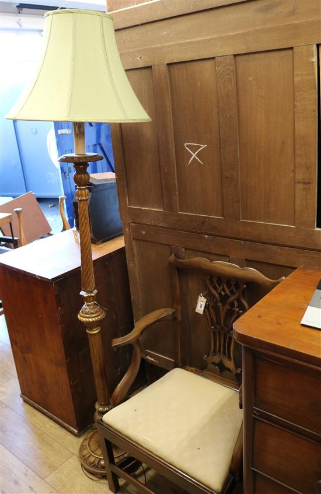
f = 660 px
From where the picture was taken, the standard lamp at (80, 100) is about 2118 mm away.
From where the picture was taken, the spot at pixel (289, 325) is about 1902 mm away.
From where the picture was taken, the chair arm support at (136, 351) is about 2563 mm away.
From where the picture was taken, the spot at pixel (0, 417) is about 3117 mm away.
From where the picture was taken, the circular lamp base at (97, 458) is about 2739 mm away.
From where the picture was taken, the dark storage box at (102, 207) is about 3058 mm away.
